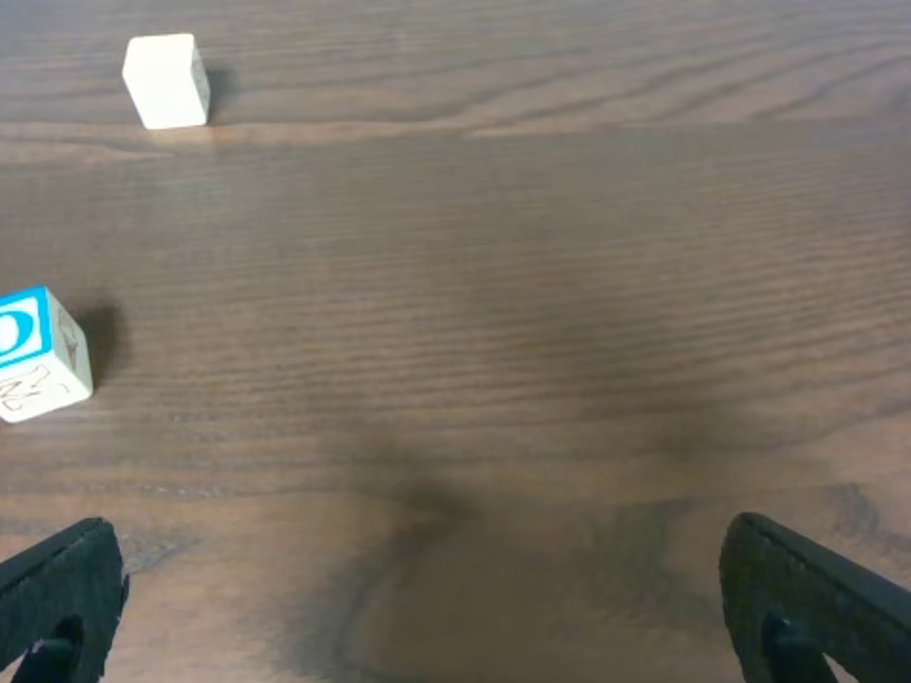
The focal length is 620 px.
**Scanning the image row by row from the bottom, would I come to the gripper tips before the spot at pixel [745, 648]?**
No.

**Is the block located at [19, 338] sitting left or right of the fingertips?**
Easy: left.

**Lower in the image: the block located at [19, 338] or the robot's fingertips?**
The robot's fingertips are lower in the image.

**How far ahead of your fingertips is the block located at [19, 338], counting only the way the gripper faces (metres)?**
It's 0.105 m.

